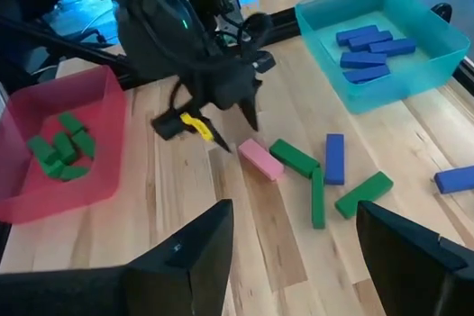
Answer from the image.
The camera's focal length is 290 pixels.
[request] Keeping the small green block near (286,153) visible while masking the blue block near (468,178), from which side of the image should a card slide in: left or right?
[reply] right
[request] Measuring x from the photo's centre, increasing to the left, is the blue block near (468,178)'s horizontal error negative or positive?
[reply] negative
